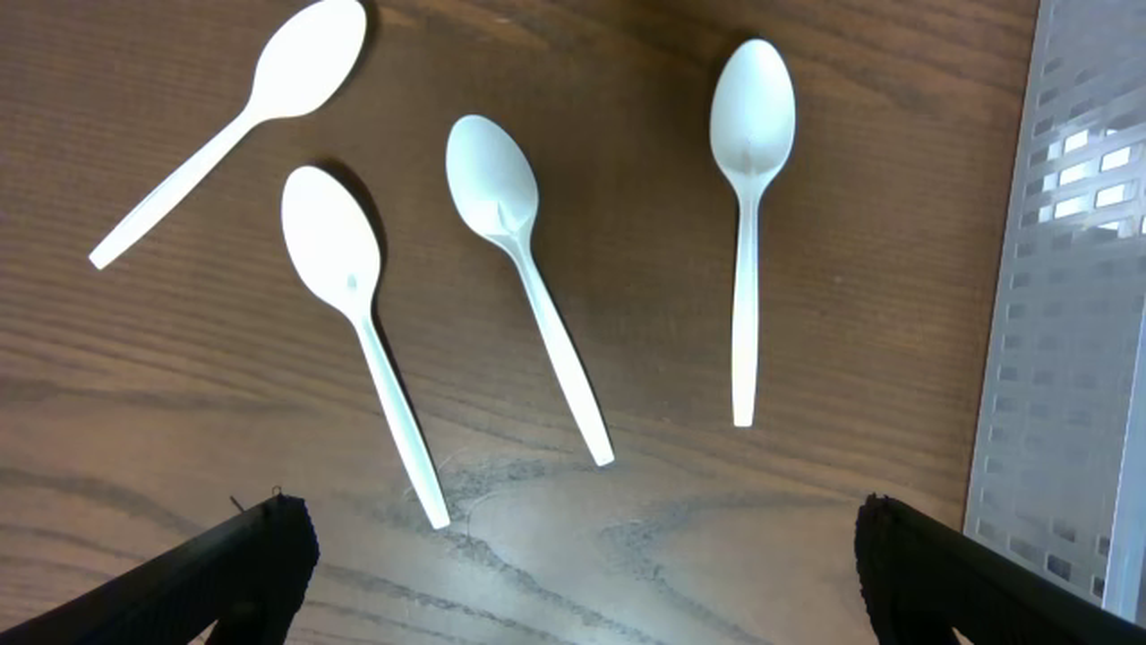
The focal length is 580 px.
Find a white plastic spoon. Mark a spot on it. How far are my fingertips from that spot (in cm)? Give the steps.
Where the fingertips would meet: pixel (572, 529), depth ≈ 9.5 cm
White plastic spoon: pixel (754, 101), depth ≈ 25.3 cm
Forward = object depth − fingertip depth = 25.3 − 9.5 = 15.8 cm
Right of the fingertips ≈ 7.8 cm
Down from the fingertips ≈ -13.1 cm
Total distance = √(forward² + right² + down²) = √(15.8² + 7.8² + (-13.1)²) = 22.0 cm
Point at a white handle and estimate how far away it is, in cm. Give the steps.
Location: (396, 405)
Opposite edges: (361, 320), (442, 525)
Span in the image = √((442 − 361)² + (525 − 320)²) = 220 px
True span ≈ 9.9 cm
Depth = focal length × true span / span in the image = 580 × 9.9 / 220 = 26.1 cm
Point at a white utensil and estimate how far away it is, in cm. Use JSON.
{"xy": [312, 51], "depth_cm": 25.4}
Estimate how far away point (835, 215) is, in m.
0.265
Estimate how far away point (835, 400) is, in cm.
26.4
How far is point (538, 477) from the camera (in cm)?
26.3
